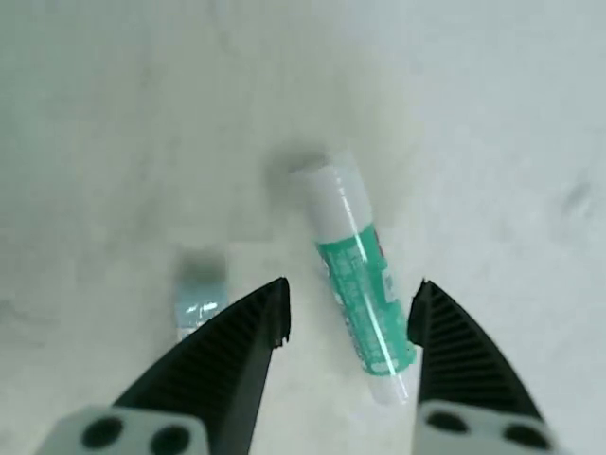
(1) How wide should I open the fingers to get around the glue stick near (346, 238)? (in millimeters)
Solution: 19 mm
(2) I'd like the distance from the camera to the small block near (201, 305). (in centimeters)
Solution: 12.7 cm
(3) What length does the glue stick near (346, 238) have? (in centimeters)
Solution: 8.3 cm
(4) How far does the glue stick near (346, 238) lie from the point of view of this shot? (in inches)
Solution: 5.1 in
